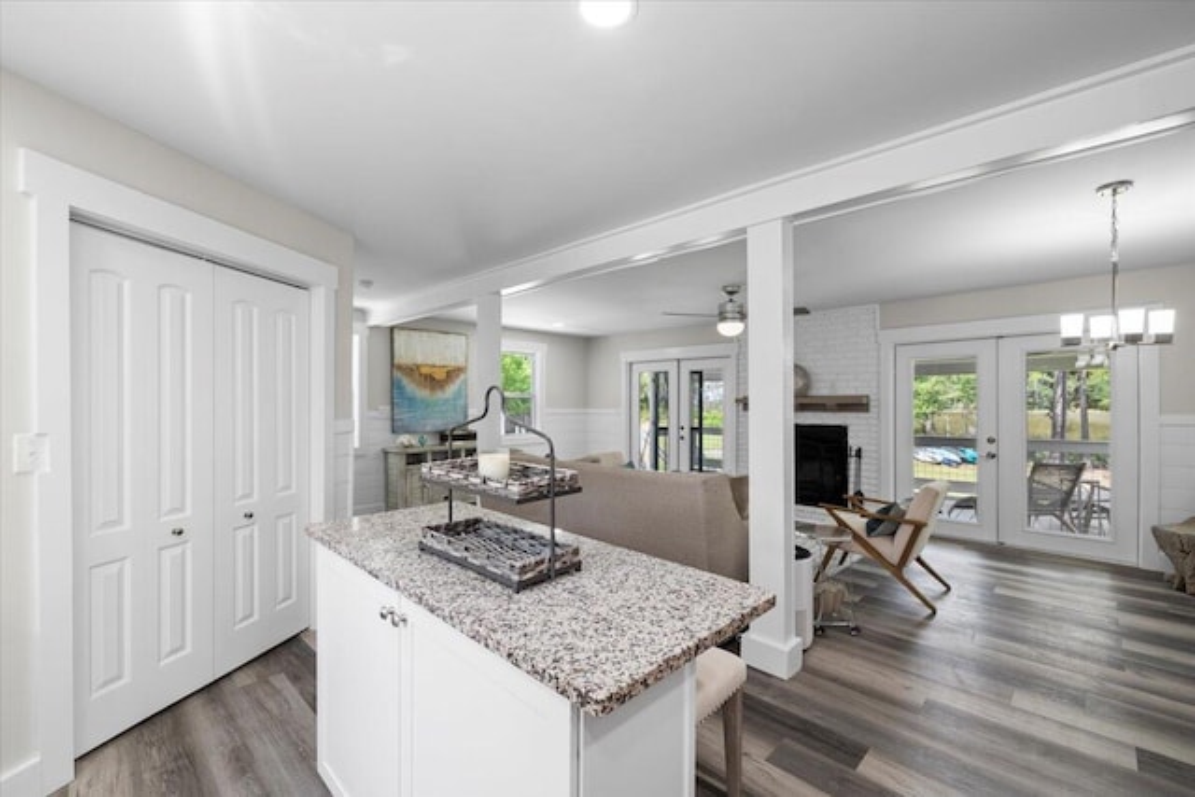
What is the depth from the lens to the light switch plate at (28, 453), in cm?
171.0
